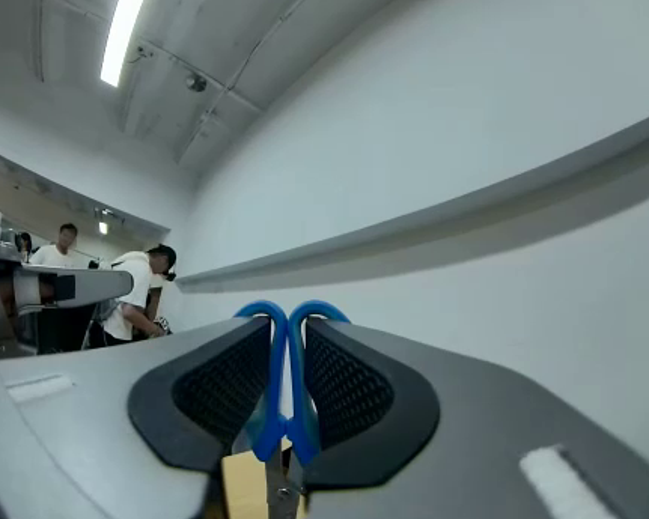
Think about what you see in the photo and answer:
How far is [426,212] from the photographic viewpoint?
2.275 feet

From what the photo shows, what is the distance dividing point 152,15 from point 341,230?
231.2 cm

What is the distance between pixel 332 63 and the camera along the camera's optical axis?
47.74 inches

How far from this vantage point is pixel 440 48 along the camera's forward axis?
683 mm

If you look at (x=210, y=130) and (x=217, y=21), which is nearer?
(x=217, y=21)

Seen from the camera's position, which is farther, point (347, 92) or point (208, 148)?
point (208, 148)

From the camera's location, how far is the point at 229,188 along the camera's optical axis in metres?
1.798

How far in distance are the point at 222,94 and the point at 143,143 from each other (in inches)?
62.48

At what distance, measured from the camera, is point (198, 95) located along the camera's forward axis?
1695mm

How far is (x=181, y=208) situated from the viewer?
253.3cm

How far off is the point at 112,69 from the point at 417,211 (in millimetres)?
2393

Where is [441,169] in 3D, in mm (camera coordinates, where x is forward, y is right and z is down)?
(648, 377, -266)

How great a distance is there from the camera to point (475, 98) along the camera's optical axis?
0.587 metres

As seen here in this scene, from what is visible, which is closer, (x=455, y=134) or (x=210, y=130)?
(x=455, y=134)

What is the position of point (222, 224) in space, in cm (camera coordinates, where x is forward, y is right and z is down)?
(169.5, -82.1, -26.0)

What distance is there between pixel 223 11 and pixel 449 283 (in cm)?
229.8

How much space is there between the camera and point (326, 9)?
0.972 m

